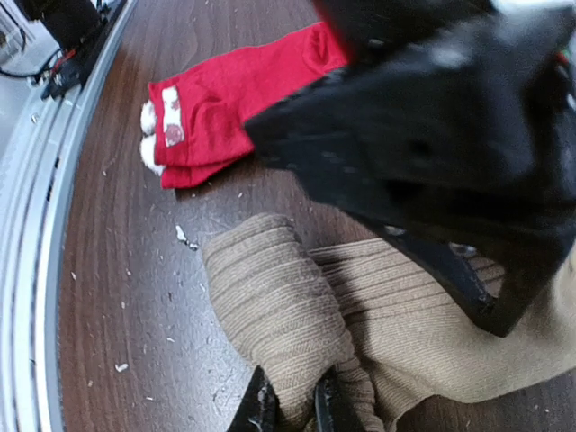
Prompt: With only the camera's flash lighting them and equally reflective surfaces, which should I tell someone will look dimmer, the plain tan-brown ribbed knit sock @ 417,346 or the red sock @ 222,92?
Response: The red sock

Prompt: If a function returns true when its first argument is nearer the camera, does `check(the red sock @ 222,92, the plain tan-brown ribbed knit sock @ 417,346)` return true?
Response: No

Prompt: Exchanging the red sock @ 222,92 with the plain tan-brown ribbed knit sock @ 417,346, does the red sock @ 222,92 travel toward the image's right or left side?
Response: Right

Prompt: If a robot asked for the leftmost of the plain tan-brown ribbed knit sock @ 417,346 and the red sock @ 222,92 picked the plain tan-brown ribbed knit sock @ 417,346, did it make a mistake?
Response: Yes

